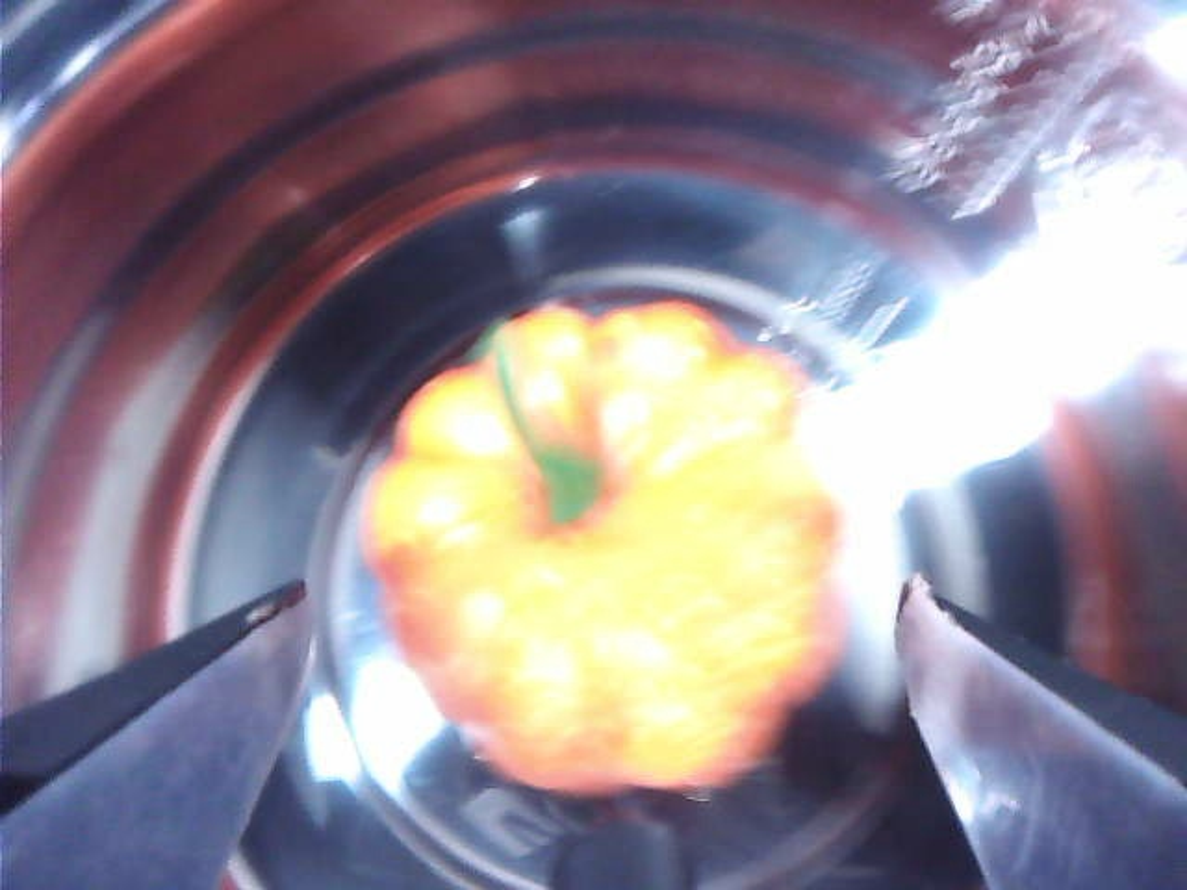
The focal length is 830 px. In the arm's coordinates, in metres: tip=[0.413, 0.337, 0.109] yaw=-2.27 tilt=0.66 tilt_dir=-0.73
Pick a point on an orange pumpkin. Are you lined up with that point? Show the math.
Orange pumpkin: pixel (603, 546)
Where the gripper would land, going straight down: (607, 603)
Offset right in the image: about -0.002 m
Offset up in the image: about 0.007 m
Image right, in the arm's axes = (cos(yaw), sin(yaw)) = (cos(-2.27), sin(-2.27)) = (-0.644, -0.765)
Image up, in the arm's axes = (-sin(yaw), cos(yaw)) = (0.765, -0.644)
Move = offset right * image right + offset up * image up = -0.002 * (-0.644, -0.765) + 0.007 * (0.765, -0.644) = (0.007, -0.003) m
Target = tip + move = (0.413, 0.337) + (0.007, -0.003) = (0.420, 0.334) m
Distance to move = sqrt(0.007^2 + (-0.003)^2) = 0.008 m
Lined up (within 0.02 m)? 0.008 < 0.02, so yes
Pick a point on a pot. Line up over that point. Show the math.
Pot: pixel (167, 369)
Where the gripper would land, going straight down: (607, 603)
Offset right in the image: about -0.086 m
Offset up in the image: about 0.046 m
Image right, in the arm's axes = (cos(yaw), sin(yaw)) = (cos(-2.27), sin(-2.27)) = (-0.644, -0.765)
Image up, in the arm's axes = (-sin(yaw), cos(yaw)) = (0.765, -0.644)
Move = offset right * image right + offset up * image up = -0.086 * (-0.644, -0.765) + 0.046 * (0.765, -0.644) = (0.091, 0.036) m
Target = tip + move = (0.413, 0.337) + (0.091, 0.036) = (0.504, 0.373) m
Distance to move = sqrt(0.091^2 + 0.036^2) = 0.098 m
Lined up before moving (within 0.02 m)? 0.098 >= 0.02, so no
